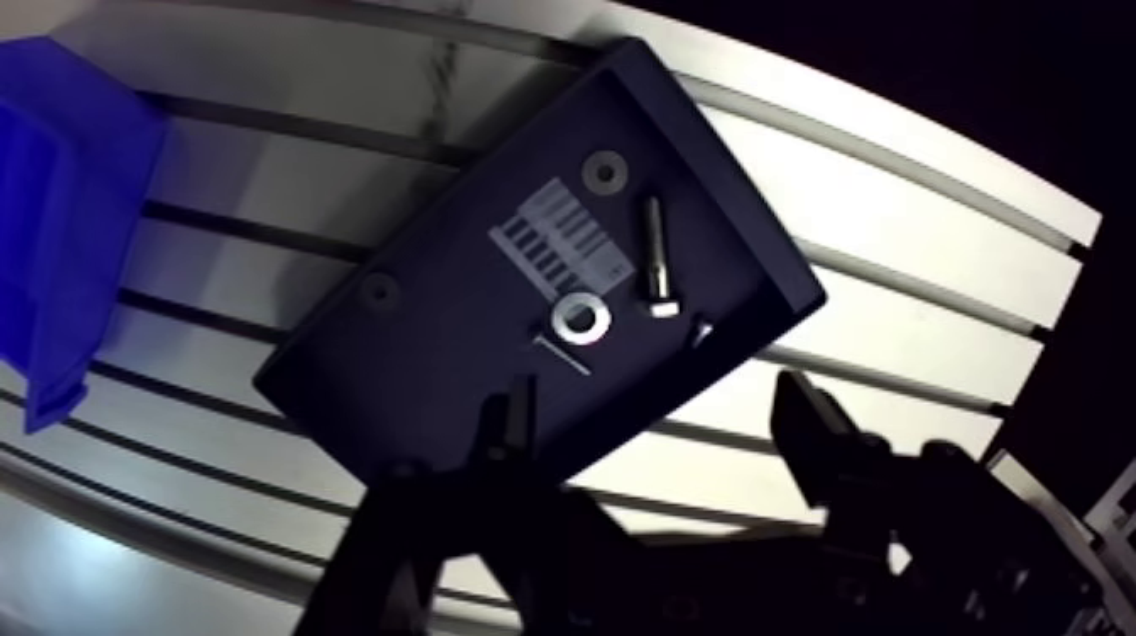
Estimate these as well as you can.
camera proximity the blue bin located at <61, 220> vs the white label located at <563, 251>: blue bin
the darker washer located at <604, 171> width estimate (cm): 1.7
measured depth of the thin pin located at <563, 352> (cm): 27.3
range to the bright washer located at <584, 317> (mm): 269
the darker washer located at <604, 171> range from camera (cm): 24.2
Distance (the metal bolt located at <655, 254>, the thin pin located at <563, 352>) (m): 0.059
